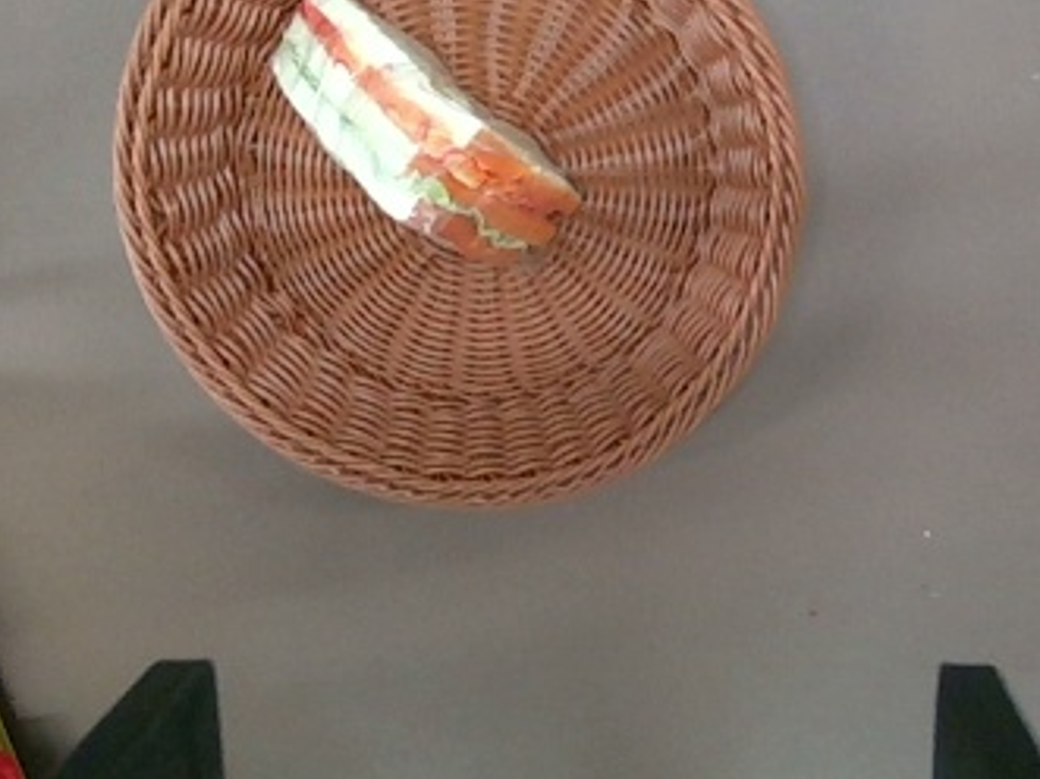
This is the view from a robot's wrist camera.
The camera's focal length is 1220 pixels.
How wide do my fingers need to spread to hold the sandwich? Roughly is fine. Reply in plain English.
Around 2 in, I'd say.
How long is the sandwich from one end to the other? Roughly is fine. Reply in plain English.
Roughly 6 in.
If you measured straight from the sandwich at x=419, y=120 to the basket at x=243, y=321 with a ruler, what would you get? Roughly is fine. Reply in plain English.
That's roughly 6 in.
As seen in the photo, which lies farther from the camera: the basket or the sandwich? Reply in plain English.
The basket sits farther back.
